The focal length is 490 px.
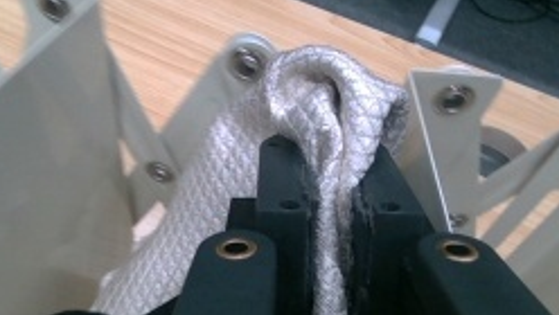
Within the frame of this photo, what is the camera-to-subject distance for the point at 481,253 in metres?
0.070

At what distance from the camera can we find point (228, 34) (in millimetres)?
363

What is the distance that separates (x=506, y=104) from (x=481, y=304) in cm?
33.0

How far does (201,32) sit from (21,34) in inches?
4.82

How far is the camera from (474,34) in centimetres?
154.0

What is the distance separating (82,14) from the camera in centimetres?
12.5

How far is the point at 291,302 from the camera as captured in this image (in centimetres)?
8.0

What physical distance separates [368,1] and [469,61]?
385 millimetres

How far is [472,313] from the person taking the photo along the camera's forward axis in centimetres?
5.8

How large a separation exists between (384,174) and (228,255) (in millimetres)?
35

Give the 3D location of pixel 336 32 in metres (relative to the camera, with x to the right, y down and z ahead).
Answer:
(0.045, -0.098, 0.382)

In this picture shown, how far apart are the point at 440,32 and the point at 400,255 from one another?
1533mm

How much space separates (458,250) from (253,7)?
1.140 feet

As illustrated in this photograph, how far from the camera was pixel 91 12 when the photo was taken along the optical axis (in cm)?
12.7

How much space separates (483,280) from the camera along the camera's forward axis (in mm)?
64

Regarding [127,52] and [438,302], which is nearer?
[438,302]

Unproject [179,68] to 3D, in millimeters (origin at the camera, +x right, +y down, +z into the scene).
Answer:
(-68, -60, 332)

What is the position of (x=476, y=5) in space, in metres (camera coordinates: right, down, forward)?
(0.669, -0.516, 1.656)

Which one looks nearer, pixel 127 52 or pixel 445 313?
pixel 445 313

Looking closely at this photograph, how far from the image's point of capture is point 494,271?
0.066 metres
